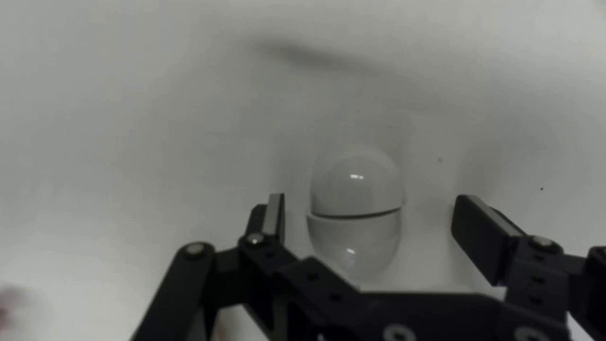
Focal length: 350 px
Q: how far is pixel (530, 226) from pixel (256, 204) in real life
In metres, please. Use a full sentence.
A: The straight-line distance between pixel (256, 204) and pixel (530, 226) is 0.134 metres.
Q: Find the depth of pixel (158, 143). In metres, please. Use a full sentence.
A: Measured from the camera, pixel (158, 143) is 0.173 metres away.
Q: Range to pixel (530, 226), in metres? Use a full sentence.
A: The camera sees pixel (530, 226) at a depth of 0.168 metres.
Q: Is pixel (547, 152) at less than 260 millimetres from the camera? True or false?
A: True.
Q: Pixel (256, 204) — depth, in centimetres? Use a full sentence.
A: Along the camera's viewing axis, pixel (256, 204) is 17.4 centimetres out.
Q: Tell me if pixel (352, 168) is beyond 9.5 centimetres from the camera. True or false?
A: True.
